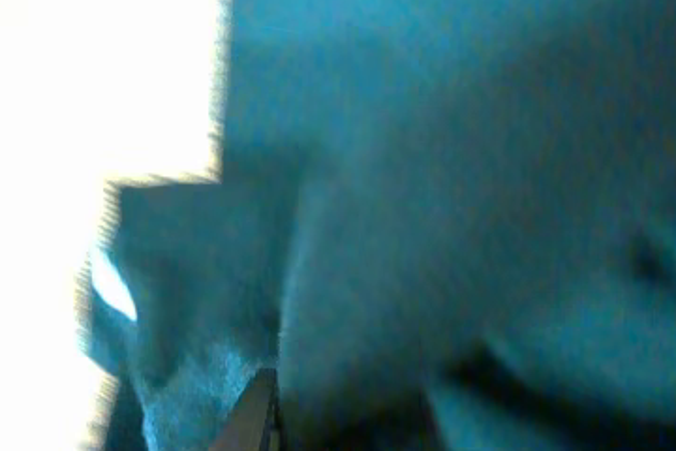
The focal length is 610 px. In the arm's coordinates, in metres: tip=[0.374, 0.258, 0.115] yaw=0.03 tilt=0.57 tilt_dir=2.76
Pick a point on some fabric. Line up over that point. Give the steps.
Fabric: at (575, 382)
Spot straight below the gripper: (483, 223)
Gap right in the image ≈ 0.033 m
Gap up in the image ≈ -0.042 m
Image right, in the arm's axes = (cos(yaw), sin(yaw)) = (cos(0.03), sin(0.03)) = (1.000, 0.030)
Image up, in the arm's axes = (-sin(yaw), cos(yaw)) = (-0.030, 1.000)
Move = gap right × image right + gap up × image up = 0.033 × (1.000, 0.030) + (-0.042) × (-0.030, 1.000) = (0.034, -0.041) m
Target = tip + move = (0.374, 0.258) + (0.034, -0.041) = (0.408, 0.217) m
Distance to move = √(0.034² + (-0.041)²) = 0.053 m
Already lined up (within 0.02 m)? 0.053 ≥ 0.02, so no
